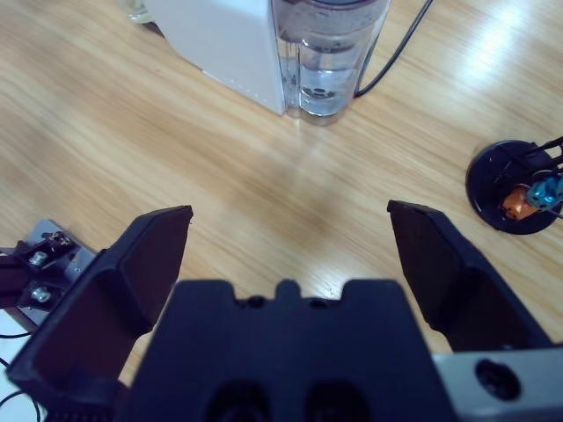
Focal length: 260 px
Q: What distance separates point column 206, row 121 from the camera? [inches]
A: Point column 206, row 121 sits about 13.2in away.
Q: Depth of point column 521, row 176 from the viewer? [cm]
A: That's 26.6cm.
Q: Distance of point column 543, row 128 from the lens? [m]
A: Its depth is about 0.307m.
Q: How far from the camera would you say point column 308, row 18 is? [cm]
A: 17.4cm.
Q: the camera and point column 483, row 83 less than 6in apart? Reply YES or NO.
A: NO.
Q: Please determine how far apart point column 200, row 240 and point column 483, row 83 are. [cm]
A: The distance is about 39.9cm.
